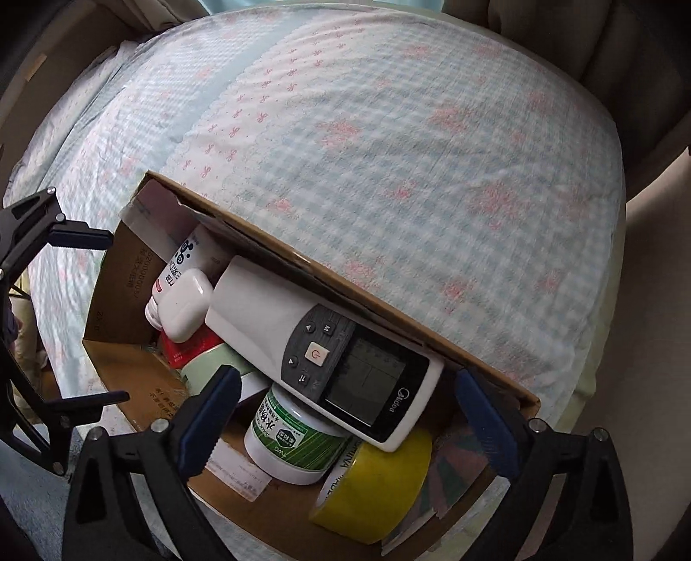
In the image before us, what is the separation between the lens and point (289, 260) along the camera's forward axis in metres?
0.128

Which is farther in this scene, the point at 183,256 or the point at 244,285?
the point at 183,256

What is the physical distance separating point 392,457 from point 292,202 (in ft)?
0.731

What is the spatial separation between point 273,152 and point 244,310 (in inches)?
7.31

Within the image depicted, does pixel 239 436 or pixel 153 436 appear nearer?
pixel 153 436

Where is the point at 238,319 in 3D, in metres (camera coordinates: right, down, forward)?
(-0.069, 0.015, 0.161)

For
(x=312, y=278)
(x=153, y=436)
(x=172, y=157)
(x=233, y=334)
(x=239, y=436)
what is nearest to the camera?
(x=153, y=436)

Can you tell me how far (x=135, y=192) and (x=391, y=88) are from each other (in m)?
0.288

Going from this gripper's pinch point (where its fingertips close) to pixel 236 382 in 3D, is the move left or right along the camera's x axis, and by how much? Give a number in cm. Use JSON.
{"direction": "left", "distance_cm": 4.9}

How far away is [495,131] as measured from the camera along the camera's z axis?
214 mm

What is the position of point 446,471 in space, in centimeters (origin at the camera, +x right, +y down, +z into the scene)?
(6.4, 11.3, 13.4)

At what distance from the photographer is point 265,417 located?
0.156 meters

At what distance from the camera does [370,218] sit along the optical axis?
22.3cm

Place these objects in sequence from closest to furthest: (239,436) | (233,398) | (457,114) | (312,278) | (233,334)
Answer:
1. (233,398)
2. (312,278)
3. (233,334)
4. (239,436)
5. (457,114)

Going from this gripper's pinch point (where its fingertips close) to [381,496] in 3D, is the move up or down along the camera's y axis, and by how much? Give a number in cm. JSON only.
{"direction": "down", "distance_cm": 6.9}

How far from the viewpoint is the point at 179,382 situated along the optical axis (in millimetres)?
212

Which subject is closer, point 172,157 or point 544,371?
point 544,371

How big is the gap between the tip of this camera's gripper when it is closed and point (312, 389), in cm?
2.4

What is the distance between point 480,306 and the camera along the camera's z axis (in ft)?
0.650

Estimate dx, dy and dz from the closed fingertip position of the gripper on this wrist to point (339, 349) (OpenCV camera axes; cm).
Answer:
(-0.4, -0.9, 0.6)

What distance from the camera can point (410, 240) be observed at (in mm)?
215

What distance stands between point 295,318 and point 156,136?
0.425 metres

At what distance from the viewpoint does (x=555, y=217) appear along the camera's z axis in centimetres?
19.6

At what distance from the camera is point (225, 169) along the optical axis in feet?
0.843

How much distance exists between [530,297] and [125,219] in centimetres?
35.5

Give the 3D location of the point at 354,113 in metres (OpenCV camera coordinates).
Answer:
(0.009, -0.198, 0.239)

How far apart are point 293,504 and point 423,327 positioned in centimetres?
16.0
